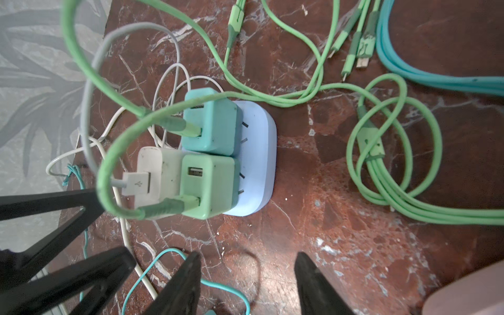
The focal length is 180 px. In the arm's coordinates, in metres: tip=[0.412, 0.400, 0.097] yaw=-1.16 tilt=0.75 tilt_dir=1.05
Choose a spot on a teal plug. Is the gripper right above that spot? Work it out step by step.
Teal plug: pixel (218, 116)
Spot straight below the gripper: (286, 225)
Gap right in the image ~ -0.025 m
Gap up in the image ~ 0.081 m
Image right, in the arm's axes = (cos(yaw), sin(yaw)) = (cos(-1.16), sin(-1.16)) = (0.399, -0.917)
Image up, in the arm's axes = (-sin(yaw), cos(yaw)) = (0.917, 0.399)
Move = gap right * image right + gap up * image up = -0.025 * (0.399, -0.917) + 0.081 * (0.917, 0.399) = (0.064, 0.055) m
Goal = tip + move = (0.412, 0.400) + (0.064, 0.055) = (0.476, 0.455) m
Distance to move = sqrt(0.064**2 + 0.055**2) = 0.084 m
Lined up (within 0.02 m)? 0.084 >= 0.02, so no
